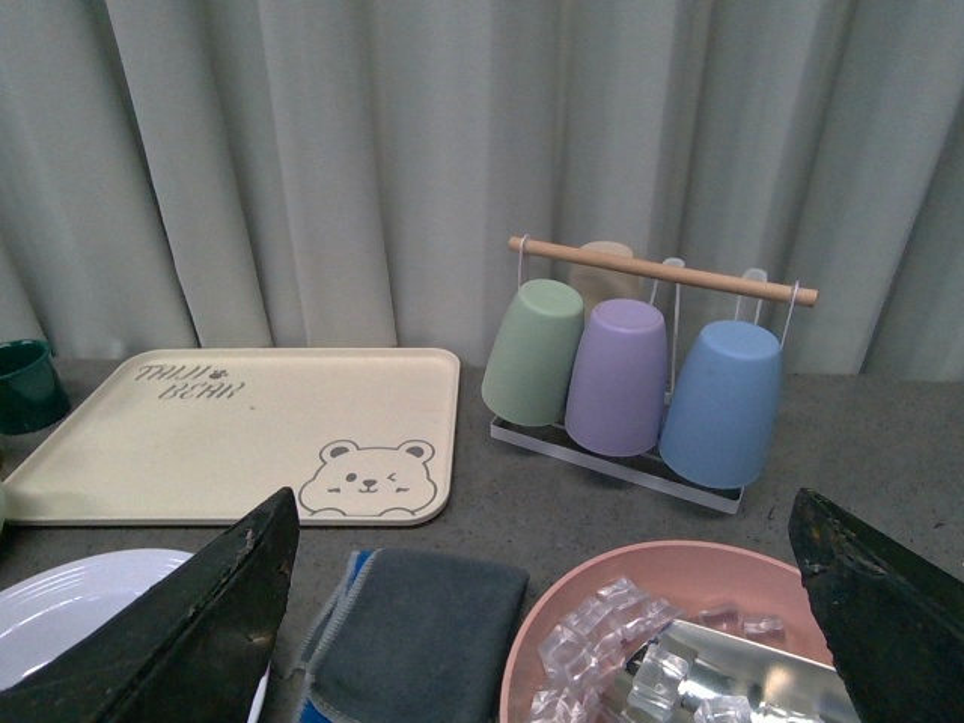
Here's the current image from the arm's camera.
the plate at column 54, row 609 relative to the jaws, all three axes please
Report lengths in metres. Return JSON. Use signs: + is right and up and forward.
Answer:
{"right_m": -0.298, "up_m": -0.272, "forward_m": 0.189}
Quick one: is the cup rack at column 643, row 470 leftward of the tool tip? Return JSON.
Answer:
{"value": false}
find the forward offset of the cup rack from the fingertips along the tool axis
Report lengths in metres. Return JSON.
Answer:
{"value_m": 0.325}
